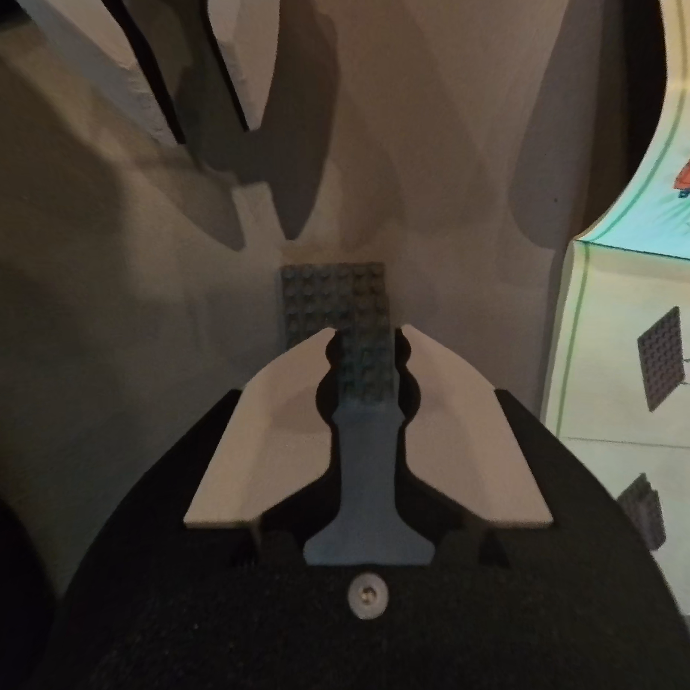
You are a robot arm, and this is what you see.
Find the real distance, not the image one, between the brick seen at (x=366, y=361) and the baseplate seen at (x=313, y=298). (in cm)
3.9 centimetres

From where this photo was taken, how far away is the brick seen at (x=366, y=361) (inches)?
6.3 inches

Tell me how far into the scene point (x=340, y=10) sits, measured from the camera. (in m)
0.160 metres

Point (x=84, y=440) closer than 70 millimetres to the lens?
No

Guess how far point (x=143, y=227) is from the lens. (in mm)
160 millimetres

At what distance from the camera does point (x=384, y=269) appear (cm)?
16.4 centimetres

